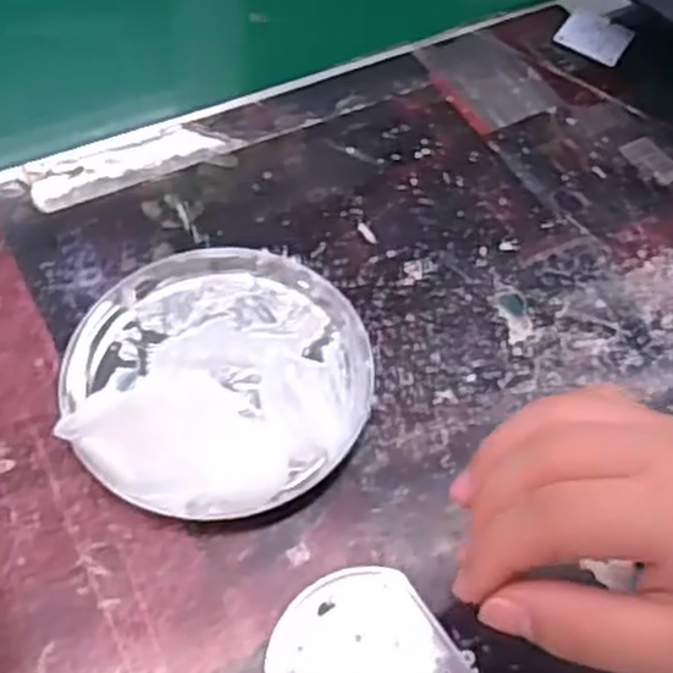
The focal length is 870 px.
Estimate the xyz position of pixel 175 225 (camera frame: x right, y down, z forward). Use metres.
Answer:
(-0.080, -0.057, 0.442)

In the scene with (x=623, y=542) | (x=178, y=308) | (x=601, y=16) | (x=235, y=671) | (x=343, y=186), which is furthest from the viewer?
(x=601, y=16)

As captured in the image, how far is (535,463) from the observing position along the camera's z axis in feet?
0.824

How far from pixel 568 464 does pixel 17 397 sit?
0.806 ft

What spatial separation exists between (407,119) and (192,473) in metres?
0.243

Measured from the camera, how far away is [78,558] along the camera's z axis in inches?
13.84

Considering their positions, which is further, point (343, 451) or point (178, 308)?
point (178, 308)

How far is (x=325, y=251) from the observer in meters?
0.435

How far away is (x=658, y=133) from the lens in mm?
496

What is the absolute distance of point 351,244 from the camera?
439 mm

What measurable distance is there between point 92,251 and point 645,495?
29.2cm

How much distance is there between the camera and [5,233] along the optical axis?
43.0cm

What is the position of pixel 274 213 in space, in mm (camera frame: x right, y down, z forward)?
(-31, -64, 448)

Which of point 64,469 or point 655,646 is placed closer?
point 655,646

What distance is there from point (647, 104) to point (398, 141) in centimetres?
16.0

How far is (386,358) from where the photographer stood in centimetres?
40.4

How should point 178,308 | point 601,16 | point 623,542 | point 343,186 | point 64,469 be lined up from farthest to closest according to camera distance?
point 601,16, point 343,186, point 178,308, point 64,469, point 623,542

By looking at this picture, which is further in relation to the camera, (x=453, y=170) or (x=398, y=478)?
(x=453, y=170)

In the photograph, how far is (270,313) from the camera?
1.361 ft

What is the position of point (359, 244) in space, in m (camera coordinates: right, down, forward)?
(0.012, -0.047, 0.439)

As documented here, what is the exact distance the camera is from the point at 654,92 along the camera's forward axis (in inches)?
20.22

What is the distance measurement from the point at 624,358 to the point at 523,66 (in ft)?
0.696

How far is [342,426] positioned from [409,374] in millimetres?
43
